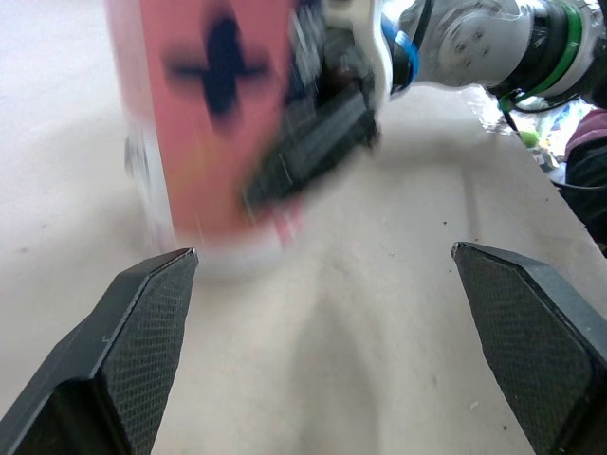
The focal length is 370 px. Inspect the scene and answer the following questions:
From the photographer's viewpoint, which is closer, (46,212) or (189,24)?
(189,24)

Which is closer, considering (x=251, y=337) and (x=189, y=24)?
(x=189, y=24)

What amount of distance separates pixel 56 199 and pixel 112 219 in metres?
0.038

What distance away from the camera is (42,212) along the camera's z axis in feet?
0.589

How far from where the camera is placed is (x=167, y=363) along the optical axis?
0.077 m

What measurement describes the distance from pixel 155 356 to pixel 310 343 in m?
0.068

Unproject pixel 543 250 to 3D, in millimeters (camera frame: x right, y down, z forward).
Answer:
(116, 12, 180)

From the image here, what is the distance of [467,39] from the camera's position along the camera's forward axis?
215mm

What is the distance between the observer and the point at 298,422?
0.359 feet

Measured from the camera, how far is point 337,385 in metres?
0.119

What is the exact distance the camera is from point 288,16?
0.103m

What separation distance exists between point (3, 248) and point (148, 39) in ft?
0.411

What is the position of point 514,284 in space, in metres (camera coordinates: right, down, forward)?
(0.042, 0.012, 0.075)

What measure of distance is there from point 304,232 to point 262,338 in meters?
0.061

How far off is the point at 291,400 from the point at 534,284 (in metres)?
0.078

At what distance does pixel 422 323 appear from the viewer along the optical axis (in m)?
0.140

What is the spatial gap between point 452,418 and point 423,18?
207mm

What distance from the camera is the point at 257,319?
13.7cm

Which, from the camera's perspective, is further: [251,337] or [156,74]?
[251,337]

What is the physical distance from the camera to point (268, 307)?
0.464ft

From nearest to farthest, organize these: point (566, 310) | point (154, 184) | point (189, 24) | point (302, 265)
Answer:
1. point (566, 310)
2. point (189, 24)
3. point (154, 184)
4. point (302, 265)

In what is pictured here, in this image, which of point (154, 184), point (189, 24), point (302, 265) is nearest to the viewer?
point (189, 24)

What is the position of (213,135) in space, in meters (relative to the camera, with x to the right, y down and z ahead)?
(-0.026, -0.026, 0.107)
